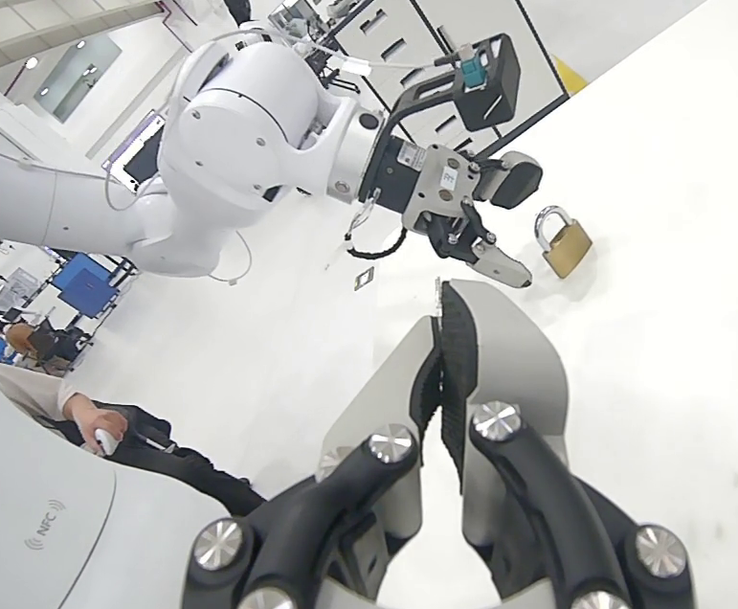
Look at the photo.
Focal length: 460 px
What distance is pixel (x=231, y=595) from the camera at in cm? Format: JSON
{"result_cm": 6.7}
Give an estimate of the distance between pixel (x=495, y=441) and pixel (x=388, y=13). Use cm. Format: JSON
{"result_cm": 200.0}
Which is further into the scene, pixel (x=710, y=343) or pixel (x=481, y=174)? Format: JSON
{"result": "pixel (x=481, y=174)"}
